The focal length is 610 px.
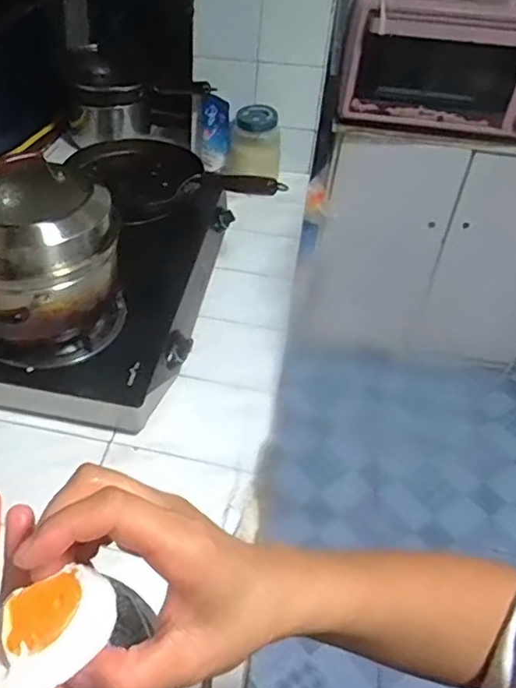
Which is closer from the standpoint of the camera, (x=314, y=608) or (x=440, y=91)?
(x=314, y=608)

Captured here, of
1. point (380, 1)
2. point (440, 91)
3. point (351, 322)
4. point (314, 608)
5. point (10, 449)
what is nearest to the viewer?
point (314, 608)

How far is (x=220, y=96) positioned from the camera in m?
1.32

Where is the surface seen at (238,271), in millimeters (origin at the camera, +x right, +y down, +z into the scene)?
(-38, -139, 1148)

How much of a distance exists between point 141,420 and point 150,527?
59.3 cm

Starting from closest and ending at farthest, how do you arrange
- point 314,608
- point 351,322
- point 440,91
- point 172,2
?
point 314,608 < point 172,2 < point 440,91 < point 351,322

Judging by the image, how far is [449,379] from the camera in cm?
204.4

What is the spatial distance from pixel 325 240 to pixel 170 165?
28.98 inches

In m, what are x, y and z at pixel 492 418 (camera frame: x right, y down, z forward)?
(0.716, 0.222, 1.982)

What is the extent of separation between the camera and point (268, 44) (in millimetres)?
1237

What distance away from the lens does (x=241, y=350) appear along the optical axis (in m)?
1.04

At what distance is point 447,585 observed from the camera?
1.339ft

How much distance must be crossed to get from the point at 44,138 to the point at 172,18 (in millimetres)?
431

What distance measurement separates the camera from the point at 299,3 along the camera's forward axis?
115.4cm

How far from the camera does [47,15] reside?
1.28 metres

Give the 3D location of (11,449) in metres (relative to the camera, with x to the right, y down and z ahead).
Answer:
(-0.337, 0.143, 0.824)

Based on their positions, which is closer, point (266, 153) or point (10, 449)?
point (10, 449)

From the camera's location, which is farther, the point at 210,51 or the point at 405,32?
the point at 405,32

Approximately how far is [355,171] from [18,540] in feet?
5.02

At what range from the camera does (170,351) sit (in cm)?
92.4

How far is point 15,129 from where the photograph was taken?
1.37 metres

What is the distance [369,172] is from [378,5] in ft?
1.38

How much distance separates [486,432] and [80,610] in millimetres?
1840
